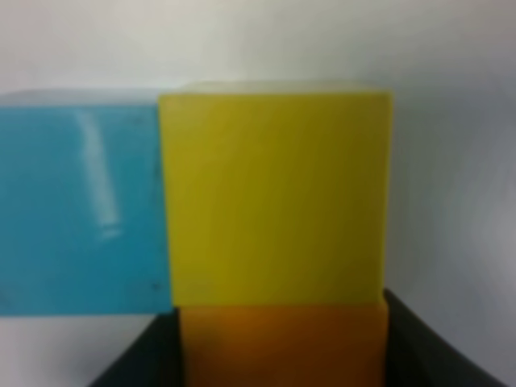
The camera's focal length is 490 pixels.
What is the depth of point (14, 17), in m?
0.113
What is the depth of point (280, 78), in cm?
11.7
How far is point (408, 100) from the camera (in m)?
0.119
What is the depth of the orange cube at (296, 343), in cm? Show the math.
Actual size: about 4.2 cm
Edges: (182, 343), (385, 343)
Apparent size = 385 - 182 = 203 px
Depth = focal length * actual size / apparent size = 490 * 4.2 / 203 = 10.1 cm
